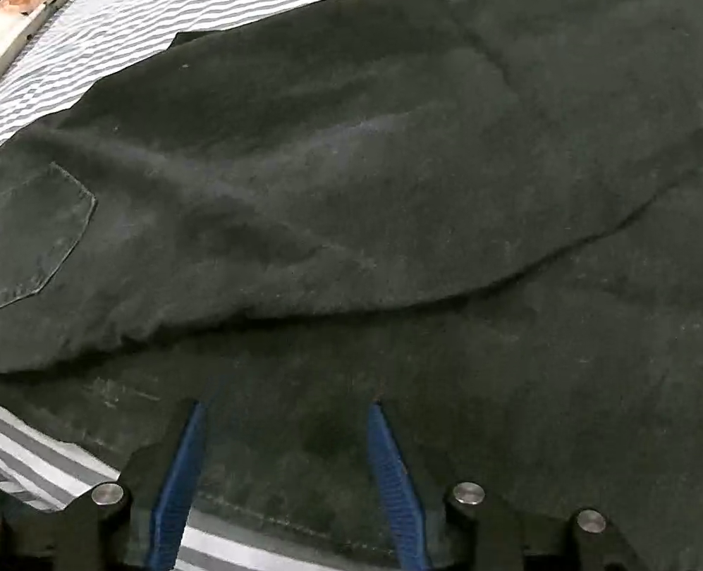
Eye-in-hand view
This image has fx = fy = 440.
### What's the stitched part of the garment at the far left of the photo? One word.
Pocket

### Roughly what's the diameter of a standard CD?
About 12 cm

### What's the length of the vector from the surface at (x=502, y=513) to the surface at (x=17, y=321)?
~26.1 cm

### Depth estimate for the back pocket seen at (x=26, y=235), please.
~22.6 cm

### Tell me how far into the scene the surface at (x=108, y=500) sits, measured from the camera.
~6.5 cm

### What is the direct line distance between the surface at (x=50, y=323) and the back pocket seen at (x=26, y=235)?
~8.1 cm

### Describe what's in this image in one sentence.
A gripper with two blue-padded fingers is over a dark pair of pants laid out on a grey-and-white striped fabric.

